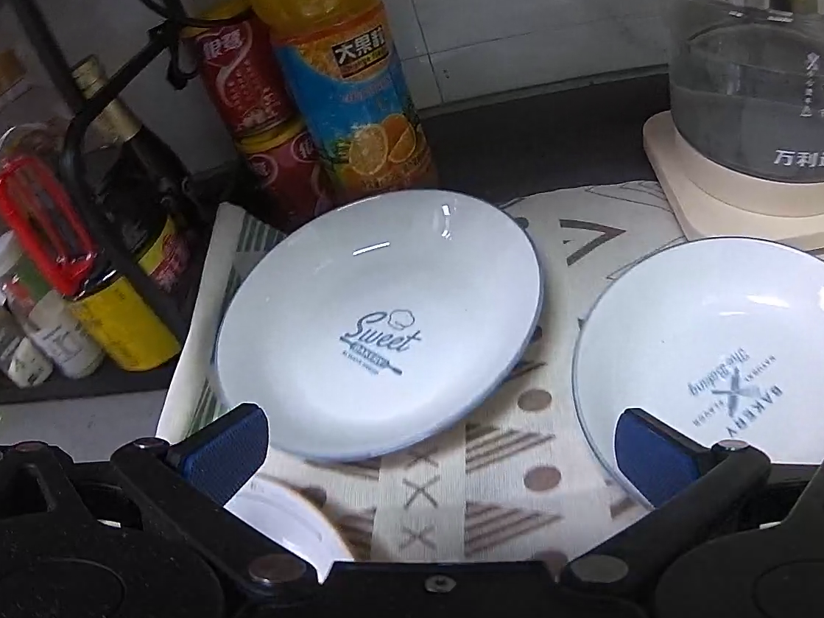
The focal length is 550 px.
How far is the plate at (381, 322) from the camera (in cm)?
32.4
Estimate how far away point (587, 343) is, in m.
0.27
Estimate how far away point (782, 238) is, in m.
0.29
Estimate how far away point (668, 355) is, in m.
0.28
